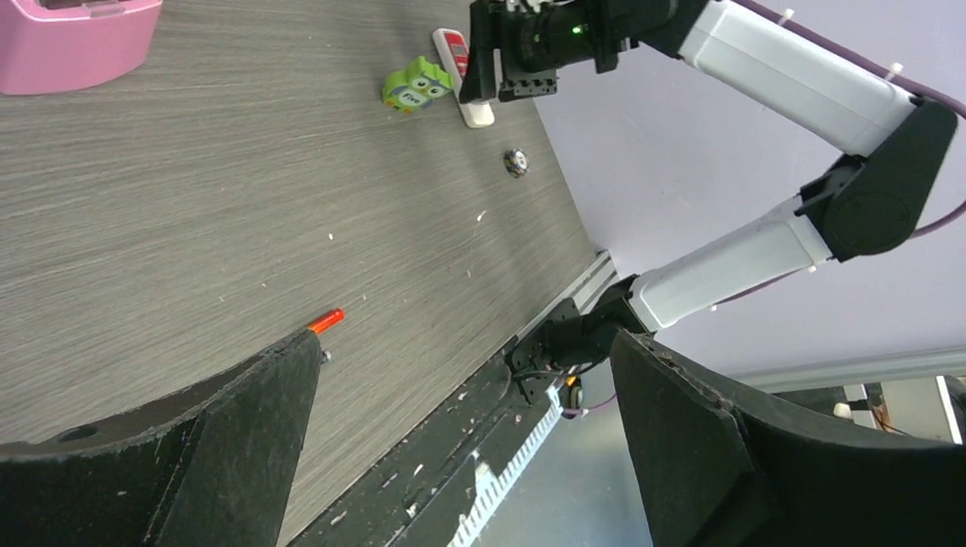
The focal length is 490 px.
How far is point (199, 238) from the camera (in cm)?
34.7
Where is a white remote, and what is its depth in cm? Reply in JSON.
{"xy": [451, 42], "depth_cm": 64.7}
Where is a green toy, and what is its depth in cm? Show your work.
Pixel: (417, 84)
Opposite edges: (386, 104), (442, 69)
Apparent span = sqrt((442 - 386)^2 + (104 - 69)^2) = 66 px
Actual span: about 7.4 cm
Depth = focal length * actual span / apparent span = 490 * 7.4 / 66 = 54.9 cm
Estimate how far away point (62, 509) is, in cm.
5.4
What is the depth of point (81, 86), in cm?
30.9
